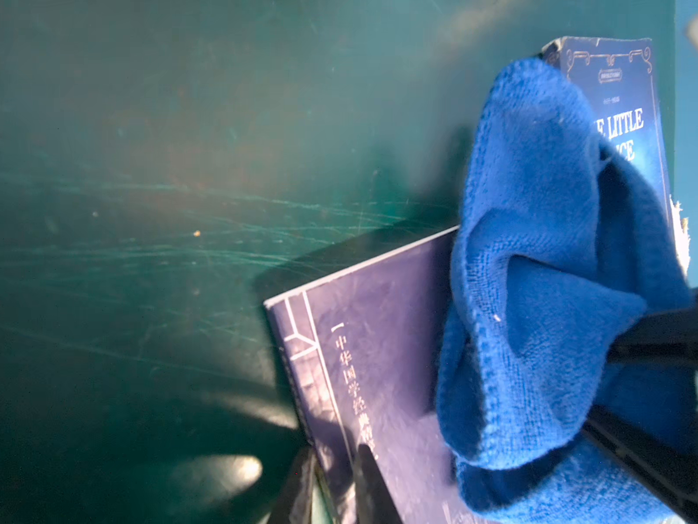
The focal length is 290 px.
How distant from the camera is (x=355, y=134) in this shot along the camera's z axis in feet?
0.328

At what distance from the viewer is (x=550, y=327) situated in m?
0.102

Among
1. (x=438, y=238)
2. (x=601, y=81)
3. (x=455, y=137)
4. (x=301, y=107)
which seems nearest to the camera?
(x=301, y=107)

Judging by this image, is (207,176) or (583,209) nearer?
(207,176)

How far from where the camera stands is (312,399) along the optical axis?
8.4 centimetres

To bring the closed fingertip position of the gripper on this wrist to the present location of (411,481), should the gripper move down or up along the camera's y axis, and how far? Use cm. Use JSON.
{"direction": "down", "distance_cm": 2.0}

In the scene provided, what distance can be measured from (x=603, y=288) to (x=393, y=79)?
10.1cm

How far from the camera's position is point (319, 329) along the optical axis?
85 mm

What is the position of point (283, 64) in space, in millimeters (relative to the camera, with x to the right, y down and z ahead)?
(-19, -53, 85)

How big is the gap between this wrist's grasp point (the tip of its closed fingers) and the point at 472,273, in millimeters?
69

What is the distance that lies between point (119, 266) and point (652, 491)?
157 mm

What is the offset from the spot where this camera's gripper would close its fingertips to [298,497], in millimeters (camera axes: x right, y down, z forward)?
(-8, -2, -27)

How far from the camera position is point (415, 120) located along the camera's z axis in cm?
11.6

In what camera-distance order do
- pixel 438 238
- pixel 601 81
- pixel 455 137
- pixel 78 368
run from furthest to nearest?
pixel 601 81, pixel 455 137, pixel 438 238, pixel 78 368

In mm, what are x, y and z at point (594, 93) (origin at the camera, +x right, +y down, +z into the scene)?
(147, -95, 186)

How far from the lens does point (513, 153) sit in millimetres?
109

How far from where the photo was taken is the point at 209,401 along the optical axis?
0.245ft

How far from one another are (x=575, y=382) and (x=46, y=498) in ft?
0.465

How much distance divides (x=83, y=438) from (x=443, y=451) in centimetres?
11.2

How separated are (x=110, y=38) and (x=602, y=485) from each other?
18.3 cm

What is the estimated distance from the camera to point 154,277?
0.068 metres

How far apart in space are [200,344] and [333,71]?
0.086 metres

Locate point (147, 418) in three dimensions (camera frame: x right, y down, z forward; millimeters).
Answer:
(-48, 35, 67)

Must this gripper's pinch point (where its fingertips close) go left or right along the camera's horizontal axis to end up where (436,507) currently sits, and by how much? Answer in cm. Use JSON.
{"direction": "right", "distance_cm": 3.8}

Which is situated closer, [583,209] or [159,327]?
[159,327]

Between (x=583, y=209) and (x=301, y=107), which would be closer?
(x=301, y=107)

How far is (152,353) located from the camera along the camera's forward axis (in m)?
0.067
